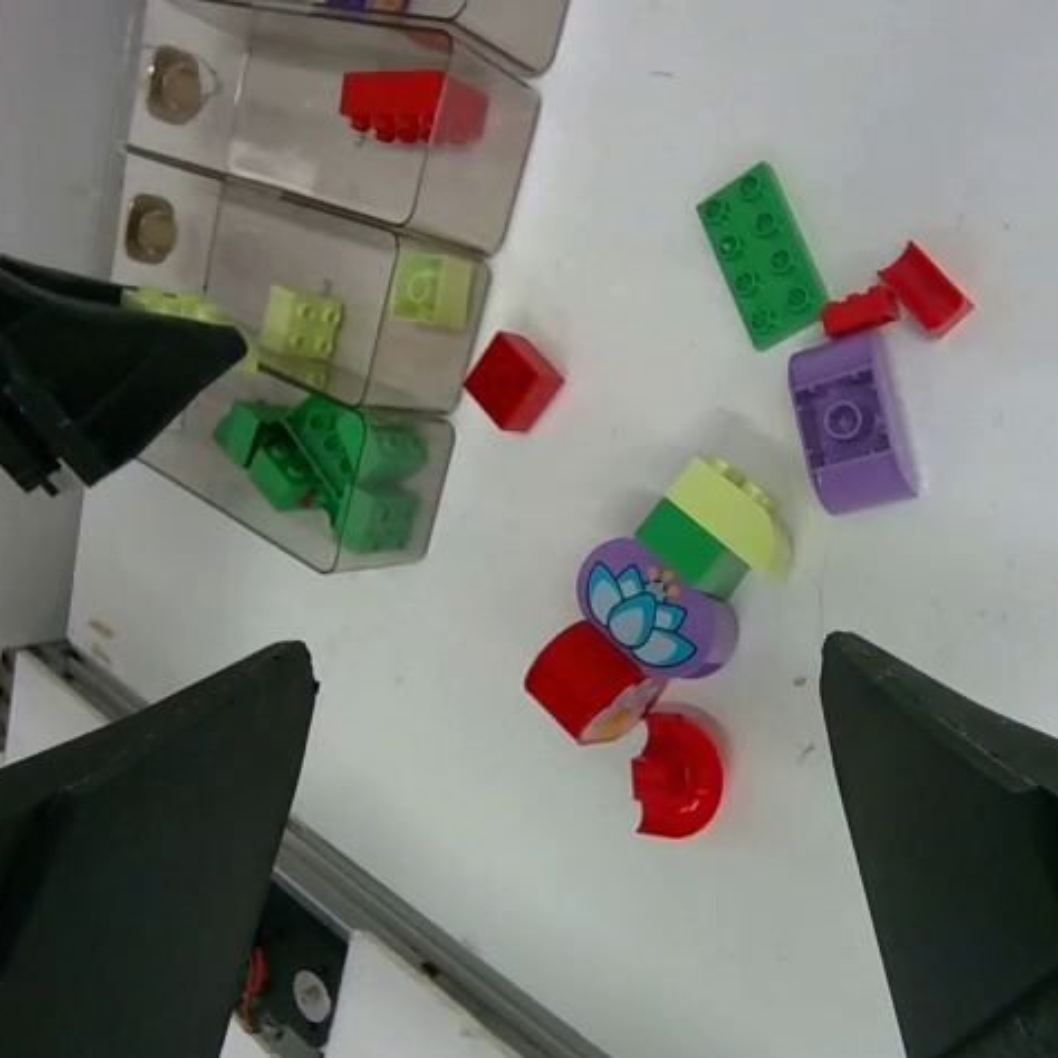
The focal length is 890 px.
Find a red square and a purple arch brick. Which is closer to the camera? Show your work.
Red square: pixel (514, 380), depth ≈ 38.4 cm
Purple arch brick: pixel (672, 630), depth ≈ 33.3 cm
Compare the depths: 33.3 < 38.4
Answer: purple arch brick
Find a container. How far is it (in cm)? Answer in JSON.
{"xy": [262, 117], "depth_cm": 49.6}
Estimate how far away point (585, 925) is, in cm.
40.9
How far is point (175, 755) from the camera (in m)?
0.101
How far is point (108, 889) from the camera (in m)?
0.087
